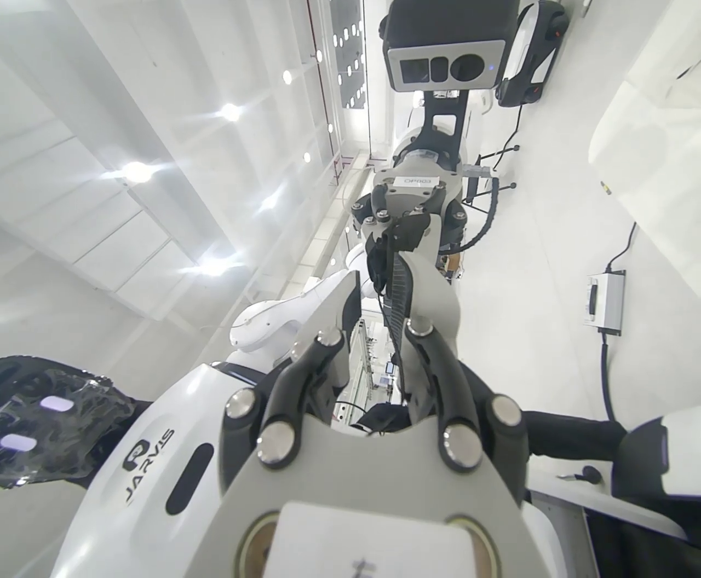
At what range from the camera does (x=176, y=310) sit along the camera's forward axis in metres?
4.177

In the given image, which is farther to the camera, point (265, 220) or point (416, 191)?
point (265, 220)

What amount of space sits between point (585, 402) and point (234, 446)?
165.6 centimetres

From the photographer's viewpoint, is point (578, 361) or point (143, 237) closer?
point (578, 361)

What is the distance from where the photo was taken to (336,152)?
23.899ft

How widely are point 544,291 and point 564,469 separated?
3.289 feet

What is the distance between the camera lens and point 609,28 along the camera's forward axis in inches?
55.81

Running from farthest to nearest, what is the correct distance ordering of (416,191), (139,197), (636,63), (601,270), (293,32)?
(293,32) > (139,197) > (601,270) > (636,63) > (416,191)

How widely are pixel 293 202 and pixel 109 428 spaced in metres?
6.291

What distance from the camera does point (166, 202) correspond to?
3.833 metres

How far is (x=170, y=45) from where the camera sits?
349.1 centimetres

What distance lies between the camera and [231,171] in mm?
4639

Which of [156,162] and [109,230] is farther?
[156,162]

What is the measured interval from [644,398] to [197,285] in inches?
216.58

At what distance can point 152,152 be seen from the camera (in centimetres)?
358.5

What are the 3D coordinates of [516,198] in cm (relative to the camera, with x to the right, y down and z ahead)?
(144.9, -72.1, 243.4)

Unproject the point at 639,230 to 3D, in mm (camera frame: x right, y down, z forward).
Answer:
(1142, -172, 1040)

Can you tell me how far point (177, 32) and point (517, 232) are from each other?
17.613ft

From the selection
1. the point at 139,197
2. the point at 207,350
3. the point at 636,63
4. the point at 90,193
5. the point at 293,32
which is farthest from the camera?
the point at 293,32

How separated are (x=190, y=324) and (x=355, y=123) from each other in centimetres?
661.1

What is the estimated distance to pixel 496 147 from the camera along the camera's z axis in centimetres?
307.6

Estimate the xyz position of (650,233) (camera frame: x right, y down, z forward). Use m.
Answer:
(0.296, -0.039, 0.258)

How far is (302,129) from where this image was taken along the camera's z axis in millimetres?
6004
